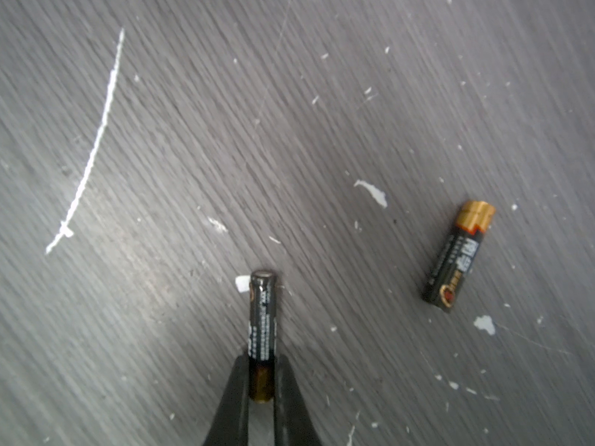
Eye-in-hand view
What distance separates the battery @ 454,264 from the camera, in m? 0.098 m
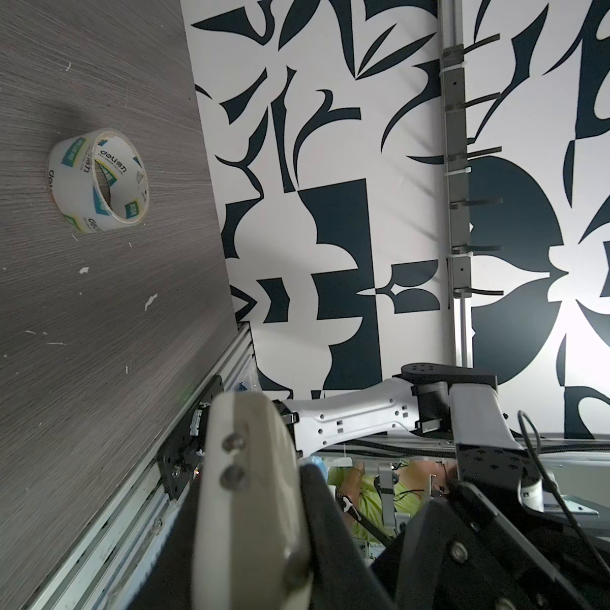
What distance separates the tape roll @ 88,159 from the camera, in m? 0.293 m
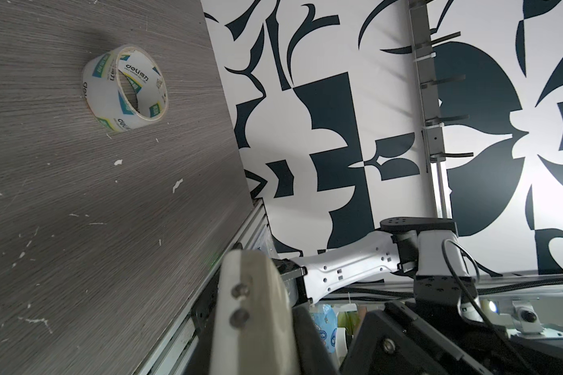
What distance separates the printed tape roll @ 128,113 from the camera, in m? 0.296 m
